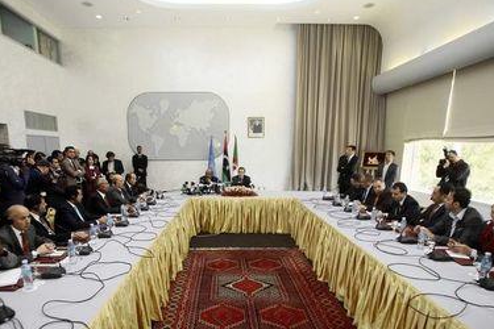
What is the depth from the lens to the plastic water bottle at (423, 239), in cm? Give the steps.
Opposite edges: (423, 230), (423, 247)
Real size across the line of sight ≈ 13.4 cm
Size in pixels = 247 − 230 = 17 px
Focal length ≈ 290 px
Depth = focal length × real size / size in pixels = 290 × 13.4 / 17 = 228.6 cm
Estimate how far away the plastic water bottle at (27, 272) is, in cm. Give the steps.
Opposite edges: (24, 258), (28, 289)
Real size across the line of sight ≈ 17.1 cm
Size in pixels = √((28 − 24)² + (289 − 258)²) = 31 px
Depth = focal length × real size / size in pixels = 290 × 17.1 / 31 = 160.0 cm
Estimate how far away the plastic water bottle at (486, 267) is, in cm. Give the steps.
Opposite edges: (488, 252), (483, 278)
Real size across the line of sight ≈ 15.9 cm
Size in pixels = √((488 − 483)² + (278 − 252)²) = 26 px
Depth = focal length × real size / size in pixels = 290 × 15.9 / 26 = 177.3 cm
